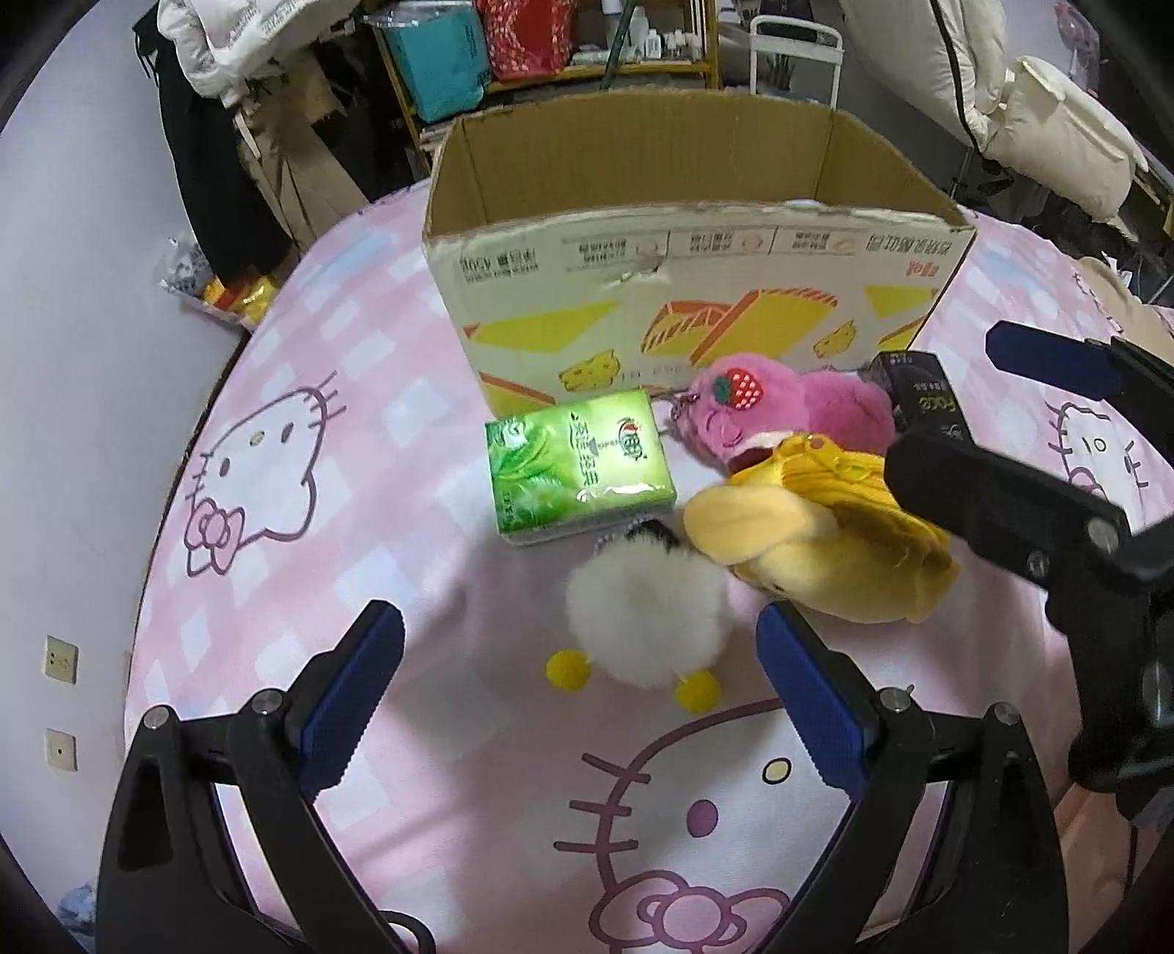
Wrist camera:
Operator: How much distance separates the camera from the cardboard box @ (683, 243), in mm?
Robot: About 139 millimeters
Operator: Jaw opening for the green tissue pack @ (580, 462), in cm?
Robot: About 7.3 centimeters
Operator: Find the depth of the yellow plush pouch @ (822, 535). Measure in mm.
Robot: About 125 millimeters
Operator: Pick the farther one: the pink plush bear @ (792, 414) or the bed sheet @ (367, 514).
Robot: The bed sheet
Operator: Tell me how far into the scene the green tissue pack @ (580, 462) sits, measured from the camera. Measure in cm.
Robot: About 18.6 centimeters
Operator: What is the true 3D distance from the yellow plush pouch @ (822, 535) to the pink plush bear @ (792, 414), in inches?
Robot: About 2.4 inches
